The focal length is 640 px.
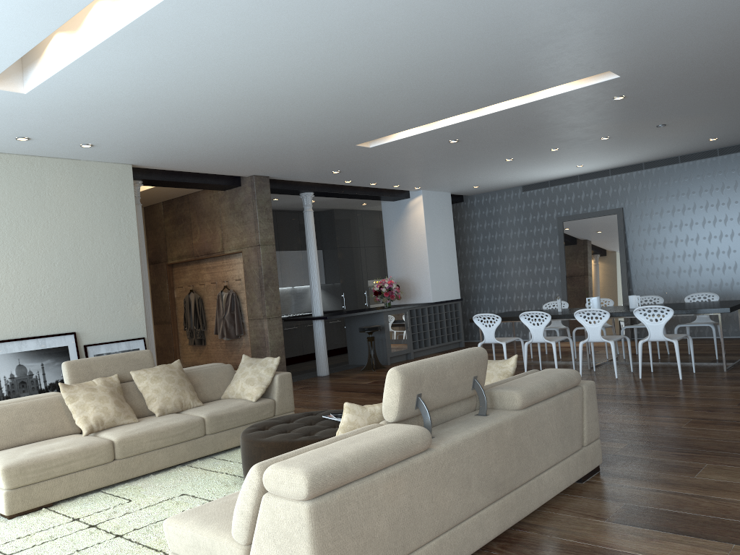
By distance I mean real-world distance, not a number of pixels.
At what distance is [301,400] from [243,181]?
10.4 feet

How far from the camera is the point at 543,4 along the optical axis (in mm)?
4036

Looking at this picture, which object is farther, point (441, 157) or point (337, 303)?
point (337, 303)

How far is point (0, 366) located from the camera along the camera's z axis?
6179 millimetres

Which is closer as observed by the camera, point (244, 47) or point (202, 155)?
point (244, 47)

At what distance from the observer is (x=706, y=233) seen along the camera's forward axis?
1028 centimetres

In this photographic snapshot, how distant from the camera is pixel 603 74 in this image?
5845 mm

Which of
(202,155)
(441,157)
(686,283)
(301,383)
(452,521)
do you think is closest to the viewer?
(452,521)

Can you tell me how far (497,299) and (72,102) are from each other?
9375mm

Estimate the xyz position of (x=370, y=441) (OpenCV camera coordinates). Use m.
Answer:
(0.00, 0.67, 2.62)

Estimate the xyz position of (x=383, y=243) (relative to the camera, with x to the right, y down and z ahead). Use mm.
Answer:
(298, -765, 14281)

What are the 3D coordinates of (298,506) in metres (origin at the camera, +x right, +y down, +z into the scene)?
(-0.26, 0.82, 2.29)

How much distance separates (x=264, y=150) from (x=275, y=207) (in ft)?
15.8

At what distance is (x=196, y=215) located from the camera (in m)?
9.70

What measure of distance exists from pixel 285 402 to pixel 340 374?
4024 mm

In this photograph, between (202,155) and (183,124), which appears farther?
(202,155)

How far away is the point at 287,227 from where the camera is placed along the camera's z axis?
12755 millimetres

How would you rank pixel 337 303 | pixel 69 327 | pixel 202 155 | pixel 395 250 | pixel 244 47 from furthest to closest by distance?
pixel 337 303, pixel 395 250, pixel 202 155, pixel 69 327, pixel 244 47

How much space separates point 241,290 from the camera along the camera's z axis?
9257 millimetres

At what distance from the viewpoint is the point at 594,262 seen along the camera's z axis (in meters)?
11.4

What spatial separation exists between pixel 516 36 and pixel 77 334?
5264 millimetres

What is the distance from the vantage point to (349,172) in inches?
364

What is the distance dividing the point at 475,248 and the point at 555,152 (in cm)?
413
